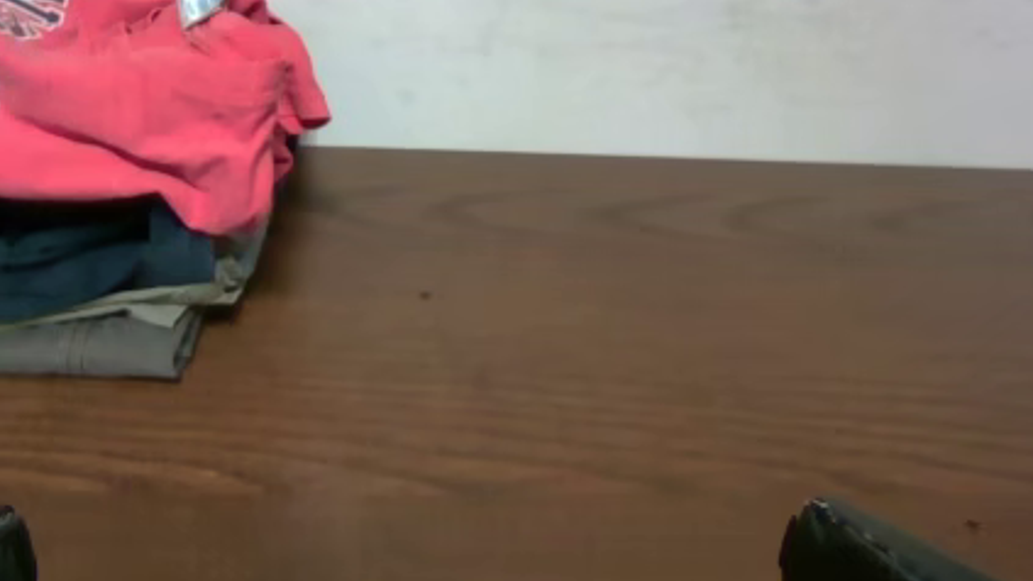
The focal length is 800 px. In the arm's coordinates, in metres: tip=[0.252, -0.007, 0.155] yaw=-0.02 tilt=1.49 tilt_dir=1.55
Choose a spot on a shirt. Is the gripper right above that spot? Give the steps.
Shirt: pixel (25, 79)
Where the gripper would land: below the image
Error right in the image ≈ -0.174 m
Error up in the image ≈ 0.285 m
Image right, in the arm's axes = (cos(yaw), sin(yaw)) = (cos(-0.02), sin(-0.02)) = (1.000, -0.020)
Image up, in the arm's axes = (-sin(yaw), cos(yaw)) = (0.020, 1.000)
Move = error right × image right + error up × image up = -0.174 × (1.000, -0.020) + 0.285 × (0.020, 1.000) = (-0.168, 0.288) m
Target = tip + move = (0.252, -0.007) + (-0.168, 0.288) = (0.084, 0.281) m
Distance to move = √((-0.168)² + 0.288²) = 0.333 m
Lined up (within 0.02 m)? 0.333 ≥ 0.02, so no
